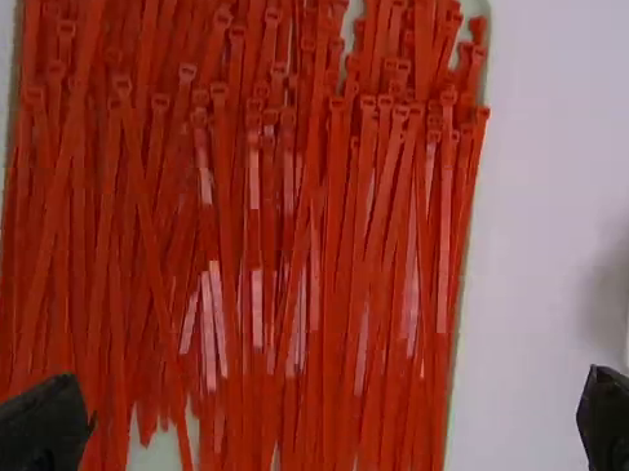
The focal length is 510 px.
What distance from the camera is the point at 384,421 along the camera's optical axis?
0.32 meters

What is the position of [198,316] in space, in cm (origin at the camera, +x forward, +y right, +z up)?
(28.8, -6.5, -4.6)

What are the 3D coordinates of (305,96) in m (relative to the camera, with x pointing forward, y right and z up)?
(0.281, -0.005, 0.079)

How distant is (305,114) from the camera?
0.926 ft

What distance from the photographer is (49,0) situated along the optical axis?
9.85 inches

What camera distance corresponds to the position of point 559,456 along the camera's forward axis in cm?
35.5

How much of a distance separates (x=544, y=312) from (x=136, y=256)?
0.869ft

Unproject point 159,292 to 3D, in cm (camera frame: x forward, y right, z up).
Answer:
(27.9, -8.4, -3.1)

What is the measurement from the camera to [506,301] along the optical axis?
0.33m

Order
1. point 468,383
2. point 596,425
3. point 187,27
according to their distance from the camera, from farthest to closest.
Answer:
point 468,383, point 187,27, point 596,425

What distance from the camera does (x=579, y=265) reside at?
34.3 cm

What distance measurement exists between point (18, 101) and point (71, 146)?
0.03 meters

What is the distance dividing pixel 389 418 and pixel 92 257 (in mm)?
198

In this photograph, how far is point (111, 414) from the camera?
284 mm

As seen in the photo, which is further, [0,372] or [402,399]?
[402,399]

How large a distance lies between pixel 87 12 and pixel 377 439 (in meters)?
0.29

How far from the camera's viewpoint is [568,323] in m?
0.35

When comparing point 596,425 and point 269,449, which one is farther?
point 269,449

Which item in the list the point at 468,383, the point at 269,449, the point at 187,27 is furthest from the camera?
the point at 468,383

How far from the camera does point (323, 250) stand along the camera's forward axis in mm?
292

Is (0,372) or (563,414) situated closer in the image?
(0,372)

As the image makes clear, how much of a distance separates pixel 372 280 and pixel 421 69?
5.08 inches

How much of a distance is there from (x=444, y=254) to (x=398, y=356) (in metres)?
0.07
